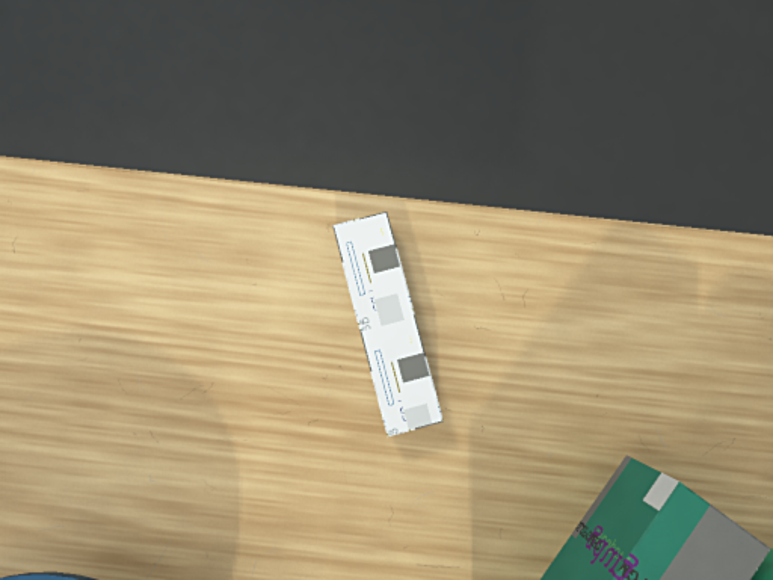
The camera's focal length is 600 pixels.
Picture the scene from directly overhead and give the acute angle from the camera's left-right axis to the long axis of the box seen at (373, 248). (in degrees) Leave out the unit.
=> 75
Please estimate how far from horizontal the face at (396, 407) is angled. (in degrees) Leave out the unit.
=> 0
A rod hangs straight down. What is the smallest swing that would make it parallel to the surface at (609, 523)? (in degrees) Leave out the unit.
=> 0
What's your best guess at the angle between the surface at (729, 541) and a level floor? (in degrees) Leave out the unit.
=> 0
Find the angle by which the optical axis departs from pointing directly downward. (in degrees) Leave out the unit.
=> 5
